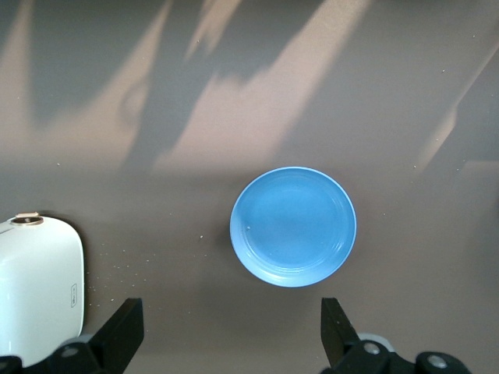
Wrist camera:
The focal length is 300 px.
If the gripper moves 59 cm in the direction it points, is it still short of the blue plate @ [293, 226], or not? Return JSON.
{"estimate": false}

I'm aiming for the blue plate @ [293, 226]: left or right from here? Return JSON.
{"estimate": "right"}

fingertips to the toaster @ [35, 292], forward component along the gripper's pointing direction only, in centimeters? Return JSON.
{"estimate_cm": 21.7}

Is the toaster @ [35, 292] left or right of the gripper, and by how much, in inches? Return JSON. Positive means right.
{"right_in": -10.7}

